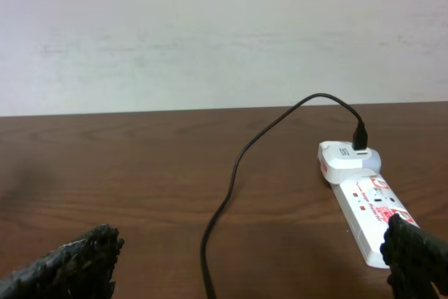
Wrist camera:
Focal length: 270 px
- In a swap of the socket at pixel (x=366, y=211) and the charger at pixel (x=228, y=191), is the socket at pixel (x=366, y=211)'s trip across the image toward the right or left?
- Left.
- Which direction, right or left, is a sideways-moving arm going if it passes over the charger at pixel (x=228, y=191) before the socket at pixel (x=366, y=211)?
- Right.
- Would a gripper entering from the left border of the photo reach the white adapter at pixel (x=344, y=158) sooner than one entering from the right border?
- No.
